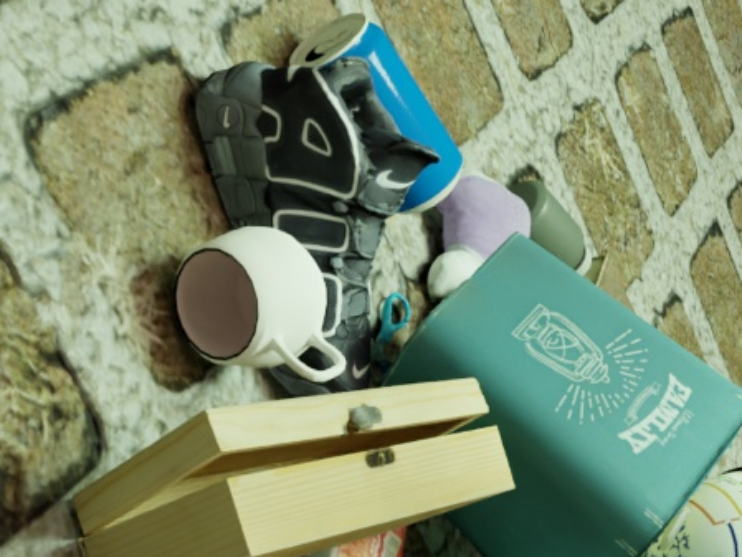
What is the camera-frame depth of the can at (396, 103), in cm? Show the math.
Opposite edges: (315, 30), (445, 198)
True size across the view: about 16.5 cm
Apparent size = sqrt((445 - 315)^2 + (198 - 30)^2) = 212 px
Focal length: about 1520 px
Distance from the camera = focal length * true size / apparent size = 1520 * 16.5 / 212 = 118.3 cm
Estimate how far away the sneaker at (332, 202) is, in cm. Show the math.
Opposite edges: (261, 62), (358, 389)
True size across the view: about 23.5 cm
Apparent size = sqrt((358 - 261)^2 + (389 - 62)^2) = 341 px
Distance from the camera = focal length * true size / apparent size = 1520 * 23.5 / 341 = 104.8 cm
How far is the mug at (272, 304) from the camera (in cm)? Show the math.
Opposite edges: (175, 303), (330, 303)
True size across the view: about 9.9 cm
Apparent size = 330 - 175 = 155 px
Distance from the camera = focal length * true size / apparent size = 1520 * 9.9 / 155 = 97.1 cm
